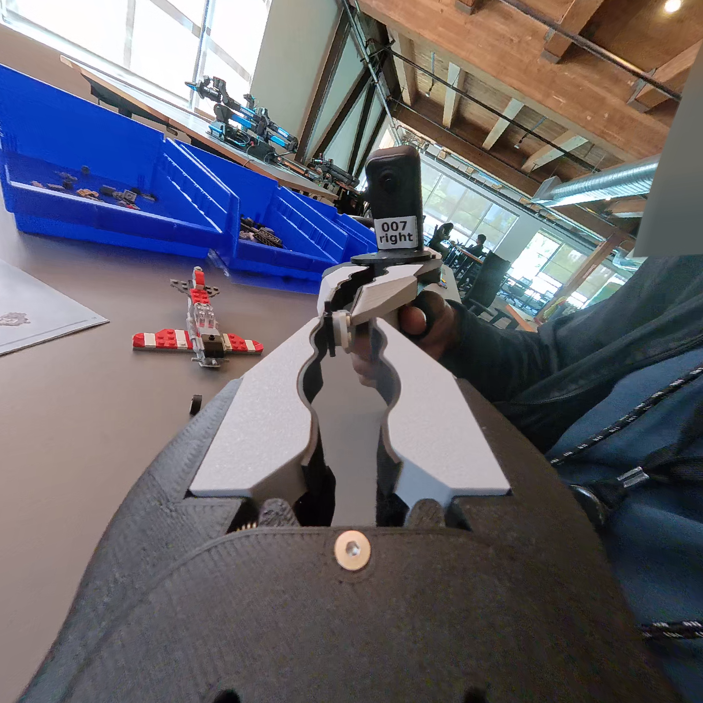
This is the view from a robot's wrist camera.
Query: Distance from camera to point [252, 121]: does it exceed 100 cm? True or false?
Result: True
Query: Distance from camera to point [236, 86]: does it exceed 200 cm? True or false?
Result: True
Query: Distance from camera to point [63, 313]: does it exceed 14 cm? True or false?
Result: True
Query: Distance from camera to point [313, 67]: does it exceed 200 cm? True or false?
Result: True
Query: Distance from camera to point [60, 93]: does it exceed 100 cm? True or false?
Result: False
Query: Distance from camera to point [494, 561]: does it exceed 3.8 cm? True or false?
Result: True
